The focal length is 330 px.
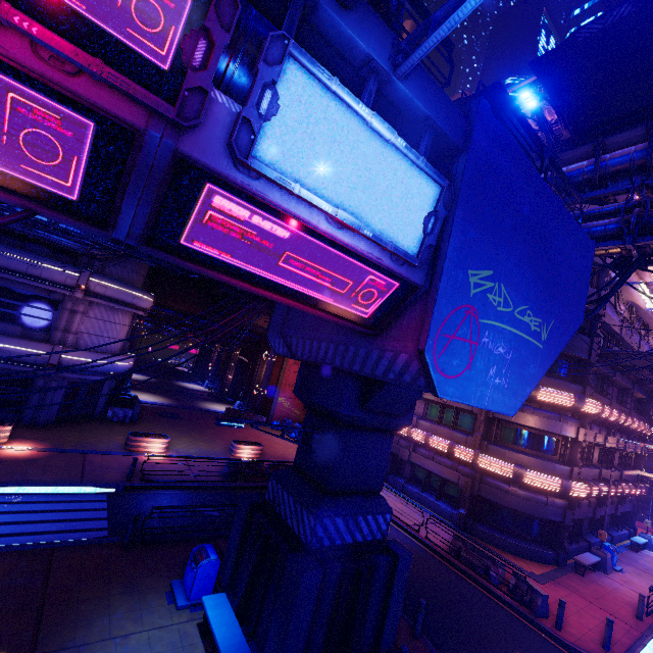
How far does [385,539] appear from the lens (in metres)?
9.95

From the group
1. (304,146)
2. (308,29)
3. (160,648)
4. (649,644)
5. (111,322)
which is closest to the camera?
(304,146)

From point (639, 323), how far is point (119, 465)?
34408mm

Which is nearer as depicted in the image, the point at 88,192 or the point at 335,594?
the point at 88,192

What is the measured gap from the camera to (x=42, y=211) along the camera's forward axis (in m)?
4.02

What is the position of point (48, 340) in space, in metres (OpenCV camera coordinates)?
(-16.27, 0.81, 19.11)

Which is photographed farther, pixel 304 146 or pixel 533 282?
pixel 533 282

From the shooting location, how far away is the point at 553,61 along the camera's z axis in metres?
10.9

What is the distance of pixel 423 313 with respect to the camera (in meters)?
6.36

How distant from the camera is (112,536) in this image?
11164 millimetres

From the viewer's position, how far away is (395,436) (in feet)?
85.4

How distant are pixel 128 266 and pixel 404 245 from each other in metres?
21.7

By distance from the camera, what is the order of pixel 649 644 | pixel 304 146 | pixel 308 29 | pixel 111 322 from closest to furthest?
pixel 304 146 < pixel 308 29 < pixel 649 644 < pixel 111 322

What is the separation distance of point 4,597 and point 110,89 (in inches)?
458

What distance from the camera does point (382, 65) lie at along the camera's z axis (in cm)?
530

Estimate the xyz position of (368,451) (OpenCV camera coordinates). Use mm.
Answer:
(1262, 3726, 9734)

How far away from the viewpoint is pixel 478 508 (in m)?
19.7

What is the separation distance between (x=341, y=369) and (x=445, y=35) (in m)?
7.08

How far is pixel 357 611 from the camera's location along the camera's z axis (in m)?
8.32

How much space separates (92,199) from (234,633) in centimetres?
966

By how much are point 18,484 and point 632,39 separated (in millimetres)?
25922

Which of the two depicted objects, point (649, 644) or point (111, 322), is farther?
point (111, 322)

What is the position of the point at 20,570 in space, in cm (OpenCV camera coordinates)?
(-829, 663, 886)
